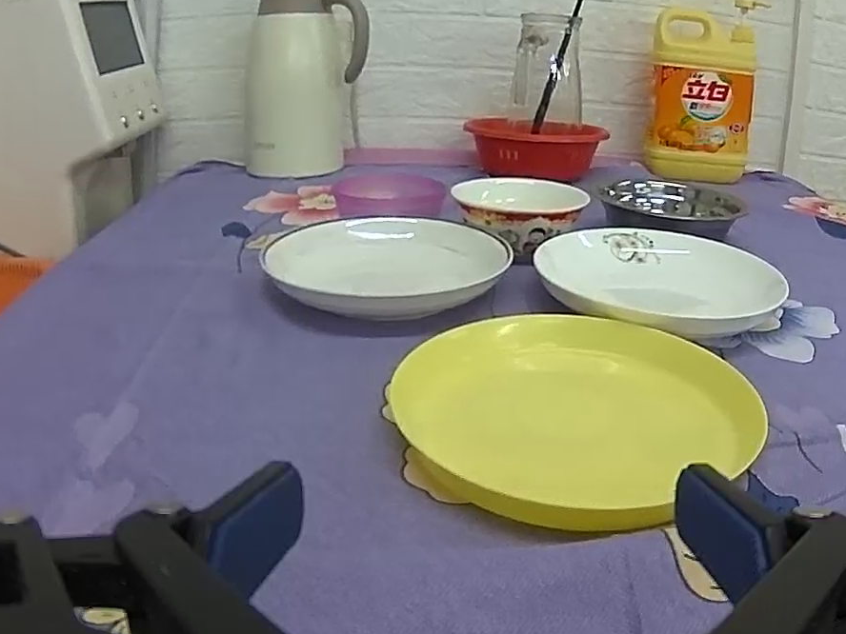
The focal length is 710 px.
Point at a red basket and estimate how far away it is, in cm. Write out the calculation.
Position in the image: (558, 151)
Endpoints: (477, 145), (594, 155)
Span in pixels = √((594 - 477)² + (155 - 145)²) = 117 px
Physical span ≈ 14.3 cm
Depth = focal length × physical span / span in pixels = 710 × 14.3 / 117 = 86.8 cm
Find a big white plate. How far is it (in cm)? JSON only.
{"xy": [670, 281], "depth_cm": 52.4}
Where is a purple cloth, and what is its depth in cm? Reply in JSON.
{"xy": [151, 371], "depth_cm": 36.2}
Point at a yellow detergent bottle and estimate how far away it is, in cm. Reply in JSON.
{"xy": [701, 74], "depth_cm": 88.4}
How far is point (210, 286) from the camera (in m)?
0.48
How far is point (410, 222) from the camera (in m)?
0.55
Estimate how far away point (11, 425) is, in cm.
29.4
